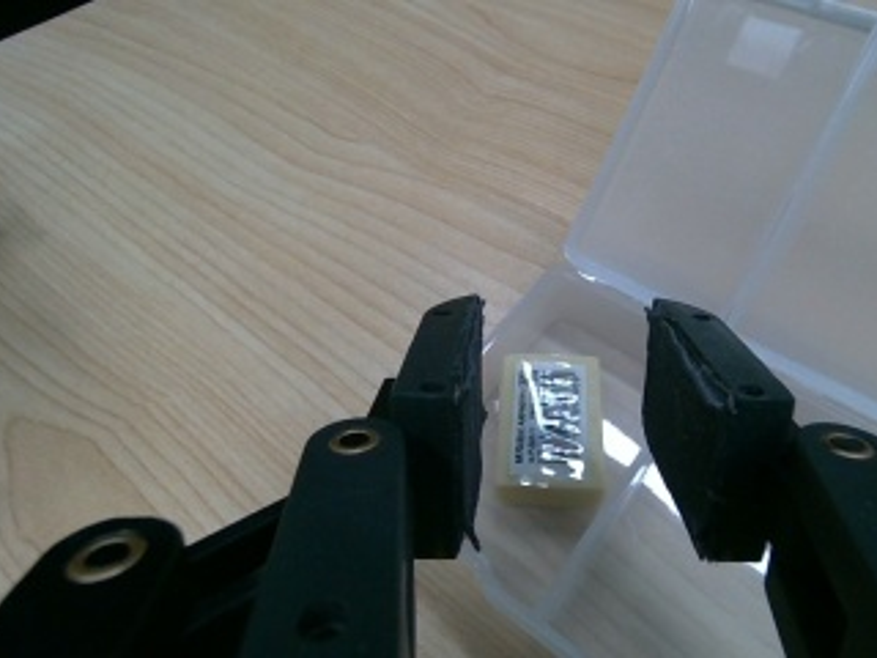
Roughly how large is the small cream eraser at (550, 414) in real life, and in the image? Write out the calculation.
Real span: about 3.4 cm
Edge pixels: (550, 355), (550, 505)
Apparent span = 505 - 355 = 150 px
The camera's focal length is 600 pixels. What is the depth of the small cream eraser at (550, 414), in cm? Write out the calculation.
Depth = focal length * real span / apparent span = 600 * 3.4 / 150 = 13.6 cm
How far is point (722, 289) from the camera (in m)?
0.136
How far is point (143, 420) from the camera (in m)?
0.148
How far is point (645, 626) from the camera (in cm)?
11.7
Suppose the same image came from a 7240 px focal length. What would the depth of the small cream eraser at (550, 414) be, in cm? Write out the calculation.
Depth = focal length * real span / apparent span = 7240 * 3.4 / 150 = 164.1 cm
